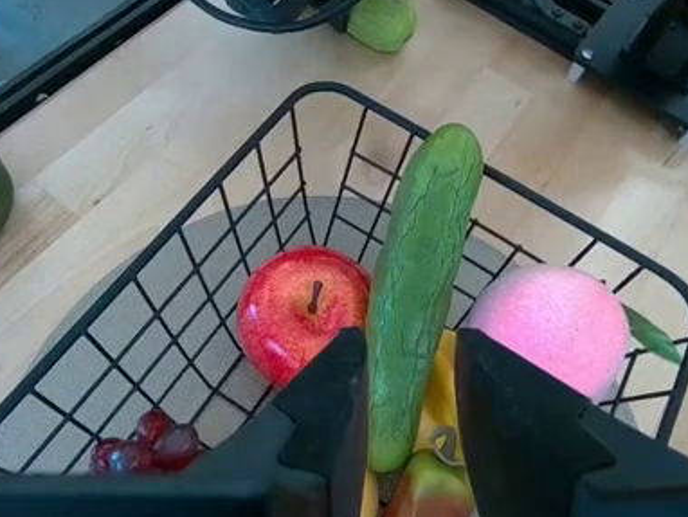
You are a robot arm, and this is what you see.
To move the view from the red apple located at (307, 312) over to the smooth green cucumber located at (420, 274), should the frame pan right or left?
Right

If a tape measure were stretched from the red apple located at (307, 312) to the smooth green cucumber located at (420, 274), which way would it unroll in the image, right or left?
Right

